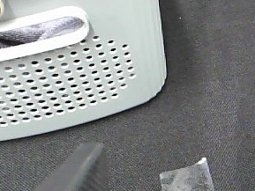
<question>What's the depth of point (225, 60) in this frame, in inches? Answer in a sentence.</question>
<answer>The distance from the camera to point (225, 60) is 18.0 inches.</answer>
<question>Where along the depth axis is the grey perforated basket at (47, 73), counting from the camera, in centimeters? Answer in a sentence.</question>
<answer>Along the camera's viewing axis, the grey perforated basket at (47, 73) is 36.5 centimeters out.</answer>
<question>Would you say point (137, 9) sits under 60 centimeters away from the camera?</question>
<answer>Yes.</answer>
